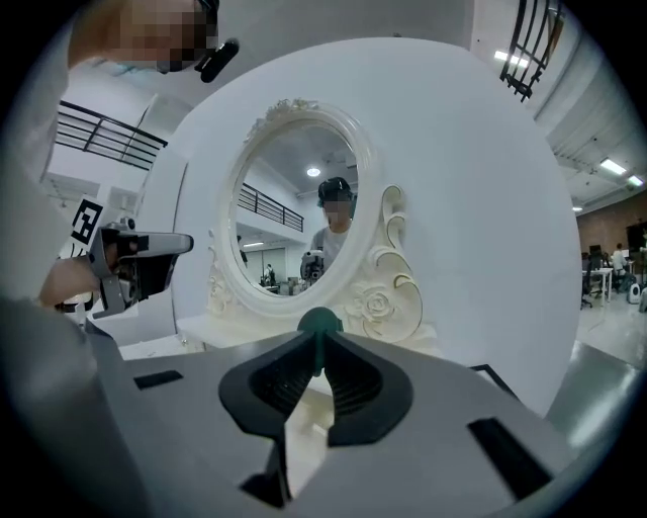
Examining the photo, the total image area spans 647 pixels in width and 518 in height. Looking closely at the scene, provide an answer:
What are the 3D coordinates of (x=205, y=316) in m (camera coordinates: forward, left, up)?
(0.479, 0.456, -0.227)

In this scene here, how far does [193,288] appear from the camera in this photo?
62.5 centimetres

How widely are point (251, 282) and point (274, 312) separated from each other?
140 millimetres

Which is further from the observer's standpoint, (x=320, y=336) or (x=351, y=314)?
(x=351, y=314)

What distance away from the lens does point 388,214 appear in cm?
27.7

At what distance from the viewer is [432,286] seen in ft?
0.827

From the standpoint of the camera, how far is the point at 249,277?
449mm

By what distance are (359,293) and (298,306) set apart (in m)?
0.136

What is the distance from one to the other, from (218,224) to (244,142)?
324mm

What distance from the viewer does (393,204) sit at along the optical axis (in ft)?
0.908

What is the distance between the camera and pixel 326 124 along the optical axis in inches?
14.53

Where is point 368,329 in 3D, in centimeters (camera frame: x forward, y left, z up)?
(27.7, -8.6, -14.2)

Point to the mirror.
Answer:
(302, 201)

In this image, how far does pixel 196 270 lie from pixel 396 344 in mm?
841

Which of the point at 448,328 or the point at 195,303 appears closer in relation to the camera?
the point at 448,328

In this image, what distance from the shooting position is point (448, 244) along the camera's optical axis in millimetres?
241

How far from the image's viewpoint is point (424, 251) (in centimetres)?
25.9
